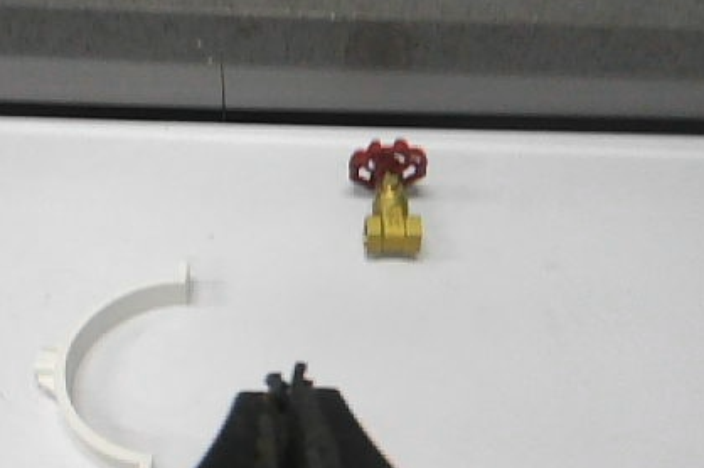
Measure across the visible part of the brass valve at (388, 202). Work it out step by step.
Real span ≈ 7.2 cm
Opposite edges: (388, 145), (388, 255)
Span in pixels = 255 − 145 = 110 px
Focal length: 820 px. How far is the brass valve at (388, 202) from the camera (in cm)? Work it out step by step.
Distance from the camera = focal length × real span ÷ span in pixels = 820 × 7.2 ÷ 110 = 53.7 cm
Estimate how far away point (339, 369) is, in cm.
46.6
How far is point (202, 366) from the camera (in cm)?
46.7
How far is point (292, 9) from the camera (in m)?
0.547
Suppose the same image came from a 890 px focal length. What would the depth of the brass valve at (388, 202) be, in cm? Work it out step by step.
Distance from the camera = focal length × real span ÷ span in pixels = 890 × 7.2 ÷ 110 = 58.3 cm
